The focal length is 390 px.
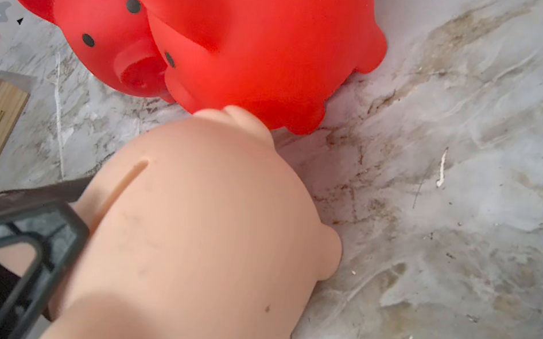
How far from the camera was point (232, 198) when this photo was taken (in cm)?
13.5

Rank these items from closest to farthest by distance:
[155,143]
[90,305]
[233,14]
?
[90,305] < [155,143] < [233,14]

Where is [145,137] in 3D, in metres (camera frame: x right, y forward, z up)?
(-0.045, 0.150, 0.010)

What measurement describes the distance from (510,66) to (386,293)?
12.0 centimetres

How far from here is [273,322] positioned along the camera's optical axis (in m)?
0.138

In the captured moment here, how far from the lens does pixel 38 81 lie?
1.617 feet

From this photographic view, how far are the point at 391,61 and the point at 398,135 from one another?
0.045 metres

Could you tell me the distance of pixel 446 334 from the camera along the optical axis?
151mm

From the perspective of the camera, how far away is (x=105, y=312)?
0.119m

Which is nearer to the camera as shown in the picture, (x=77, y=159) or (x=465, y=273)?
(x=465, y=273)

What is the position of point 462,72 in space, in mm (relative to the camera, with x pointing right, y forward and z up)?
(99, 193, 46)

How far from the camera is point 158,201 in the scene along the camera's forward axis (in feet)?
0.432

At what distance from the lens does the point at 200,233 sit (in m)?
0.128

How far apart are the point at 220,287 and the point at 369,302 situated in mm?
83

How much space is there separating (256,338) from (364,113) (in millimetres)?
134

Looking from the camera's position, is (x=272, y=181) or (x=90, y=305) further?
(x=272, y=181)

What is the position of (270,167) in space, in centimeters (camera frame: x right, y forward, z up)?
(0.0, 15.0, 0.0)

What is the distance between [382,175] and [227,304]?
109 millimetres

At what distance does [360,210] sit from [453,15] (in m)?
0.113

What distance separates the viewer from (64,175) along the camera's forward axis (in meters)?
0.381

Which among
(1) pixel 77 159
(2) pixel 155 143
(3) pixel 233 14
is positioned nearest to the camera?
(2) pixel 155 143

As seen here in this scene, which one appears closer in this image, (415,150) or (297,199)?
(297,199)

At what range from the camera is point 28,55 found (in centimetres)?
53.8
